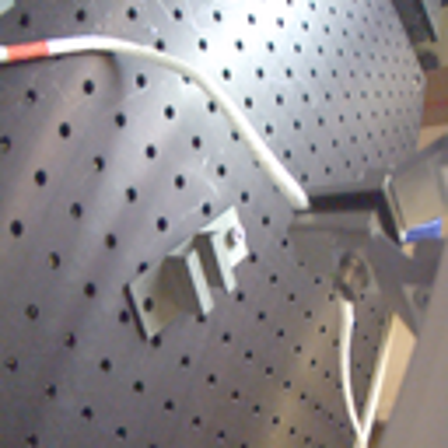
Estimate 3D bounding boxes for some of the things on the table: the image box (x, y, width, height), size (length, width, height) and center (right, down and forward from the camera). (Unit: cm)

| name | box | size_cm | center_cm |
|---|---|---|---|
| gray metal bracket | [130, 206, 118, 134] | [8.9, 3.2, 2.9] | [-1.4, 2.1, 23.0] |

